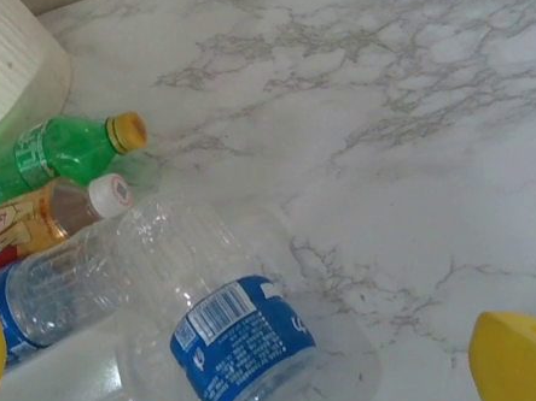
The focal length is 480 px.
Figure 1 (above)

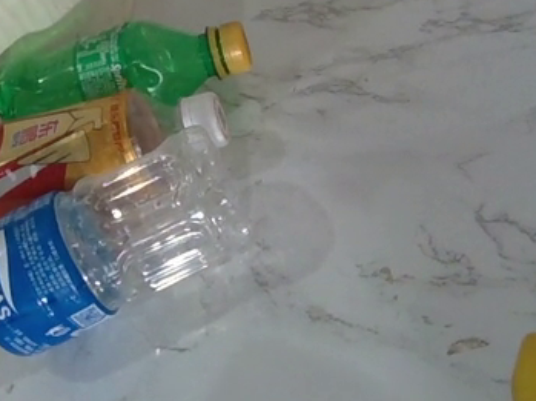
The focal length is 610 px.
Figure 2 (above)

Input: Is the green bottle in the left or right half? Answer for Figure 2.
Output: left
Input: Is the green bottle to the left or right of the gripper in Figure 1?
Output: left
